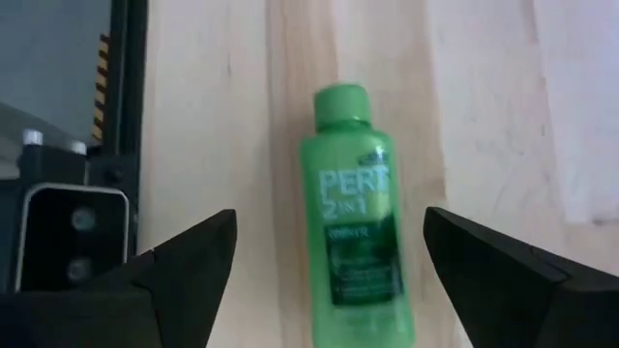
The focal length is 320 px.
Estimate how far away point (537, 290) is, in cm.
6.3
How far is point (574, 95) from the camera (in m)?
0.131
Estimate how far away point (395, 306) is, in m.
0.105
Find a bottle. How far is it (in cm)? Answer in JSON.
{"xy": [362, 315], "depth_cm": 10.3}
